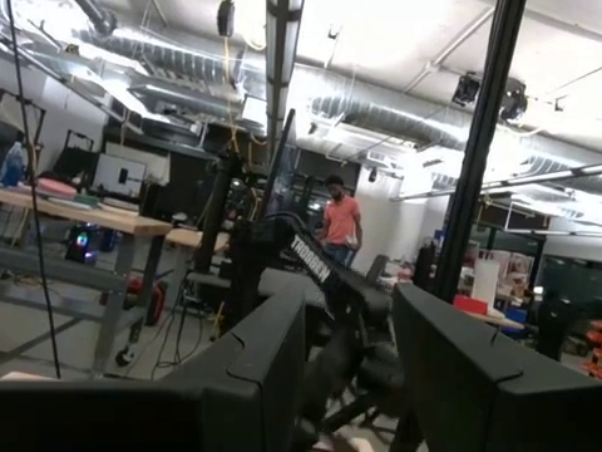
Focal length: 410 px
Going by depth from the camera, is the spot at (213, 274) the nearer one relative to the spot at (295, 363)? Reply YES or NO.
NO
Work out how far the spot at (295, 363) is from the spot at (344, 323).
~48 cm
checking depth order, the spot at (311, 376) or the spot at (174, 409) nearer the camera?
The spot at (174, 409)
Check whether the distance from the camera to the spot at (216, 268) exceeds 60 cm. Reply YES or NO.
YES
